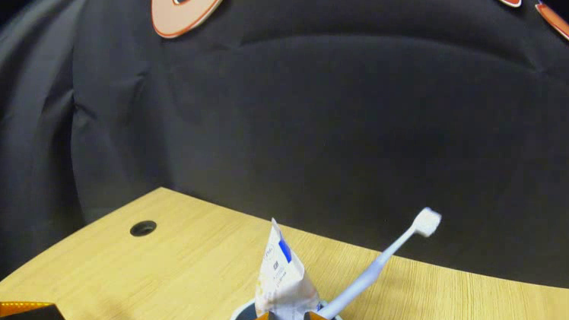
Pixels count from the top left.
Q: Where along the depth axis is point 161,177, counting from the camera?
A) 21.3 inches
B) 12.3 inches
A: A
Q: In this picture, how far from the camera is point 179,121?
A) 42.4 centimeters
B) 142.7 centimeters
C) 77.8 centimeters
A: A
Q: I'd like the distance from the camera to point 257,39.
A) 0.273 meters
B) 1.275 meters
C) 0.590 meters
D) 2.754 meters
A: A
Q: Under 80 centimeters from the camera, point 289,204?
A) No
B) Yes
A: B
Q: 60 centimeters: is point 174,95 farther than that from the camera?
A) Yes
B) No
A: B
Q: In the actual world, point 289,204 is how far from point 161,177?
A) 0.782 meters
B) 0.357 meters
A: B
